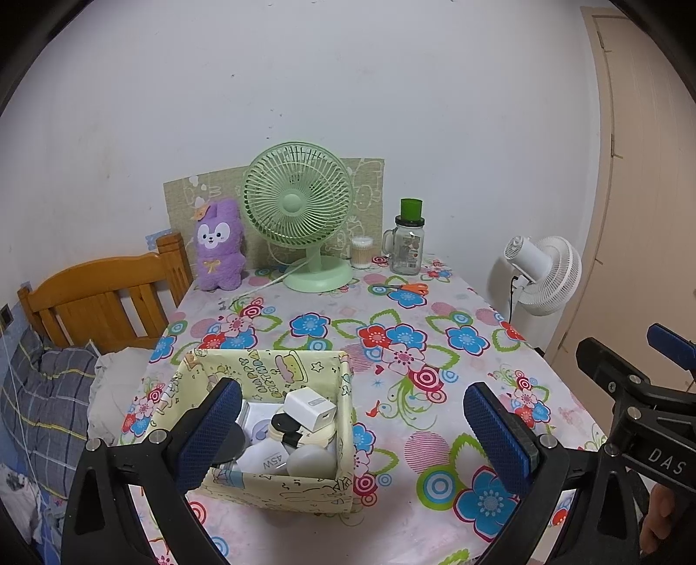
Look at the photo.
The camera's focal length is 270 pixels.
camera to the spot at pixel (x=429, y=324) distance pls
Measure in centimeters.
48.4 cm
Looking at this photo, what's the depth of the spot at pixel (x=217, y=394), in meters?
0.093 m
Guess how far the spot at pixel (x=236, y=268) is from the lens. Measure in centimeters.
59.5 cm
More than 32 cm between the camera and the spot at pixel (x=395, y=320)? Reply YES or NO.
YES
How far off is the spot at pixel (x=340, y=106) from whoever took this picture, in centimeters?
52.9 cm
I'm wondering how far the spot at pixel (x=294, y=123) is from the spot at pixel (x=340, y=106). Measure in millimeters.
123 mm
